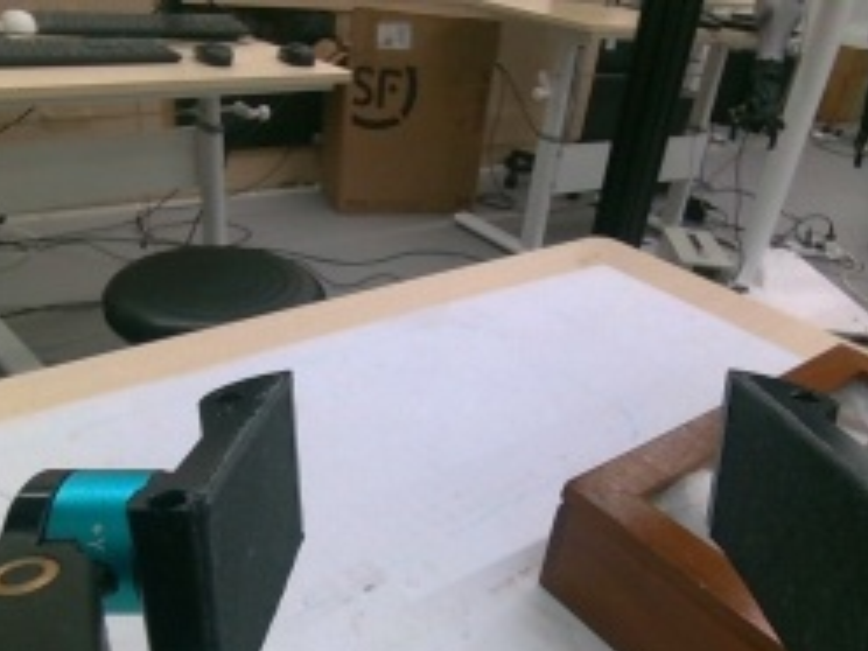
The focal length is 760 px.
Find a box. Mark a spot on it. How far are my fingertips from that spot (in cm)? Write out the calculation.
Where the fingertips would meet: at (509, 433), depth ≈ 11.2 cm
Box: at (407, 113), depth ≈ 250.9 cm
Forward = object depth − fingertip depth = 250.9 − 11.2 = 239.7 cm
Right of the fingertips ≈ -12.2 cm
Down from the fingertips ≈ -101.5 cm
Total distance = √(forward² + right² + down²) = √(239.7² + (-12.2)² + (-101.5)²) = 260.6 cm
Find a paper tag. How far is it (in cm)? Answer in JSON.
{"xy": [393, 36], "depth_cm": 235.7}
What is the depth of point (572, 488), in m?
0.33
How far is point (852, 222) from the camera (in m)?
3.22
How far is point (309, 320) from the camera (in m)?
0.56
